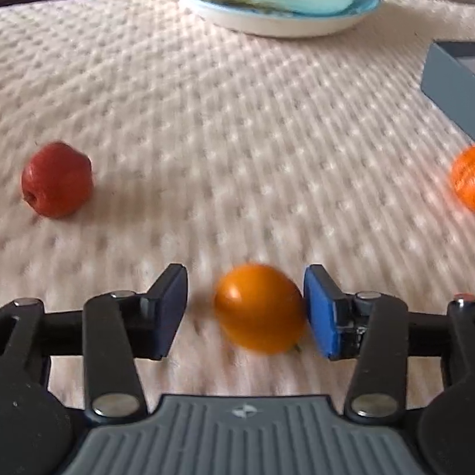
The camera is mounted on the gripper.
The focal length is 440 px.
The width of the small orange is 31 mm.
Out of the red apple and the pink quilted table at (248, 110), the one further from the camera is the pink quilted table.
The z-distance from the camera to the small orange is 137 mm.
